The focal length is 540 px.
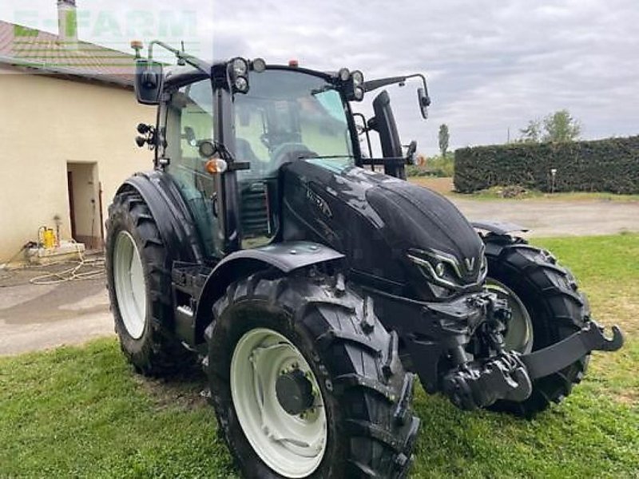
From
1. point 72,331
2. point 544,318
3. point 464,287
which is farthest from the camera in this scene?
point 72,331

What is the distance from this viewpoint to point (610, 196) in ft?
71.6

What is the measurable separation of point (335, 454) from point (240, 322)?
2.43 feet

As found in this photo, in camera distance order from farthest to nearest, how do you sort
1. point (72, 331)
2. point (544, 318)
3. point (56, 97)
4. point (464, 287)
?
point (56, 97)
point (72, 331)
point (544, 318)
point (464, 287)

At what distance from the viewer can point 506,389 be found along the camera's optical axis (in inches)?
91.0

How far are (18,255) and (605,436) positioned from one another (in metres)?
9.71

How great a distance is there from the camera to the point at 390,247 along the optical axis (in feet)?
8.59

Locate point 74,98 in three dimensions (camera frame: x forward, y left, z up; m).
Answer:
(10.41, 4.71, 2.71)

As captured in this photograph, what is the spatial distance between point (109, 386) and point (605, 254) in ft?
25.3

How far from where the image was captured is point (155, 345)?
3.74m

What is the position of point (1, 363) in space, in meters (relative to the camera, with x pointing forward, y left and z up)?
(4.44, 2.60, -1.02)

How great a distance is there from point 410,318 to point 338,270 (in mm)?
443

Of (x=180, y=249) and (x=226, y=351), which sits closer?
(x=226, y=351)

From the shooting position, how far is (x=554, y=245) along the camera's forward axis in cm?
999

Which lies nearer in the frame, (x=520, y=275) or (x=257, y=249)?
(x=257, y=249)

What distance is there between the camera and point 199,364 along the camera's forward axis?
4.15 meters

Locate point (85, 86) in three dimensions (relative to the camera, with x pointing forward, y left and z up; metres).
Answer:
(10.55, 4.55, 2.98)

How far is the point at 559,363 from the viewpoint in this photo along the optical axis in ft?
8.47

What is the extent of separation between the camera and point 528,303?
3.22 m

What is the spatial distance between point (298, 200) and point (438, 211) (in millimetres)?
775

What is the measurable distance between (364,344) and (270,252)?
680mm

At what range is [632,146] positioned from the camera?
22.5 metres

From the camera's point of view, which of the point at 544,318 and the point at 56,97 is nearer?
the point at 544,318
